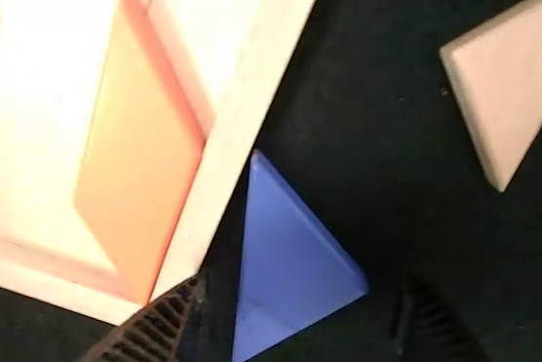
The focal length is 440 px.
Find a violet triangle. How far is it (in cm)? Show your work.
Pixel: (285, 260)
Opposite edges: (242, 258), (360, 268)
Size in the image = √((360 − 242)² + (268 − 258)²) = 118 px
Actual size ≈ 3.3 cm
Distance = focal length × actual size ÷ size in the image = 440 × 3.3 ÷ 118 = 12.3 cm
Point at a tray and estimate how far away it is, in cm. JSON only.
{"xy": [250, 127], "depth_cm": 10.2}
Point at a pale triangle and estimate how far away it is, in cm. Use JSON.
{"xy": [504, 88], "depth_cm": 9.7}
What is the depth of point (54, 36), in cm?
9.7
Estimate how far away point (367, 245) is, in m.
0.121
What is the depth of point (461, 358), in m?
0.094
